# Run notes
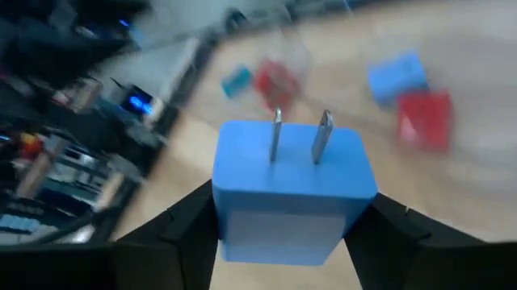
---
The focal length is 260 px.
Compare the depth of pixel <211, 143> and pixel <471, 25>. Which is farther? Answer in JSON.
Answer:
{"value": "pixel <211, 143>"}
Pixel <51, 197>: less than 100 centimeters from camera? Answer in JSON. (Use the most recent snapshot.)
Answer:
{"value": false}
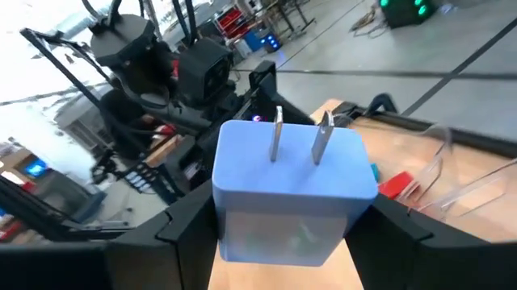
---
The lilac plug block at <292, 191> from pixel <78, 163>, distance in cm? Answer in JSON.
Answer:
{"value_cm": 538.0}
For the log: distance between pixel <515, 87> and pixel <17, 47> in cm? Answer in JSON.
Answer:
{"value_cm": 600.3}
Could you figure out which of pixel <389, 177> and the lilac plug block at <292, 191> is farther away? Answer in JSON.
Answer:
{"value": "pixel <389, 177>"}
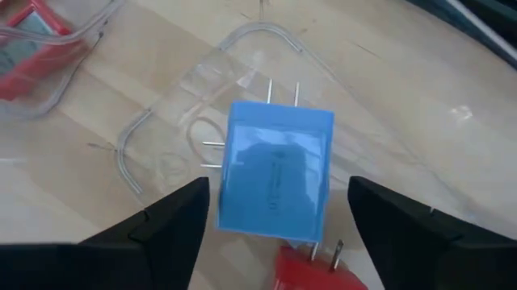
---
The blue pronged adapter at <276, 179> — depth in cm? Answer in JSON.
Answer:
{"value_cm": 11.3}
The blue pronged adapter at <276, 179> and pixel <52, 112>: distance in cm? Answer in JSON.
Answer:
{"value_cm": 17.0}
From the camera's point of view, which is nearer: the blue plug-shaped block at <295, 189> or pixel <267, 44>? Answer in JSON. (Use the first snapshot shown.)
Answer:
{"value": "blue plug-shaped block at <295, 189>"}
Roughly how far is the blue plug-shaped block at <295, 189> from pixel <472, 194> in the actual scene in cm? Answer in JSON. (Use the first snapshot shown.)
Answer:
{"value_cm": 24.6}
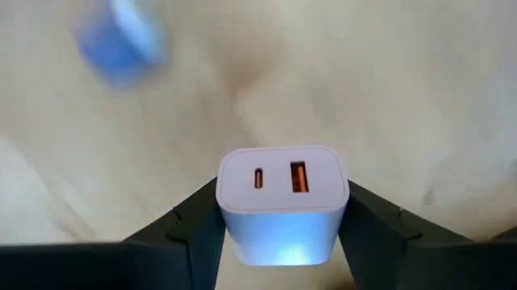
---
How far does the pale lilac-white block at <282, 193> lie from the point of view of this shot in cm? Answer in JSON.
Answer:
{"value_cm": 8.4}
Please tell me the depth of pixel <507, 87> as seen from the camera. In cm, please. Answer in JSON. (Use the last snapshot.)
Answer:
{"value_cm": 17.4}
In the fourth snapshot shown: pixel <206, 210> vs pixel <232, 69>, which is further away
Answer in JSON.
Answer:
{"value": "pixel <232, 69>"}
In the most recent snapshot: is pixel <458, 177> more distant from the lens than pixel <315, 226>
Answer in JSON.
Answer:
{"value": true}
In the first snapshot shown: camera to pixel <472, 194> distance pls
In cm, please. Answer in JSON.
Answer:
{"value_cm": 23.4}
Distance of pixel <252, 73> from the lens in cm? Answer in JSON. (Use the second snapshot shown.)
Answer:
{"value_cm": 31.3}
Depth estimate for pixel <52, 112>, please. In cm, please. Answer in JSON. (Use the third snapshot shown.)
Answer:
{"value_cm": 18.2}
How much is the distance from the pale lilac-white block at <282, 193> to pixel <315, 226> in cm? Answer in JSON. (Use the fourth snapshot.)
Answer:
{"value_cm": 1.5}
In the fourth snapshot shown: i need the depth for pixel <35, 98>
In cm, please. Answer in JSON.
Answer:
{"value_cm": 17.2}
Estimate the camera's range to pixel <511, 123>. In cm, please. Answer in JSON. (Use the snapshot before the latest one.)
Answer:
{"value_cm": 17.0}
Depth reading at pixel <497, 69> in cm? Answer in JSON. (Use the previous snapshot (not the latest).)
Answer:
{"value_cm": 17.4}
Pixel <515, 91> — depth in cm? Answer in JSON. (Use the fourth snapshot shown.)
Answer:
{"value_cm": 17.5}
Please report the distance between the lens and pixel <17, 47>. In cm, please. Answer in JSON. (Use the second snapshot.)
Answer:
{"value_cm": 408.8}
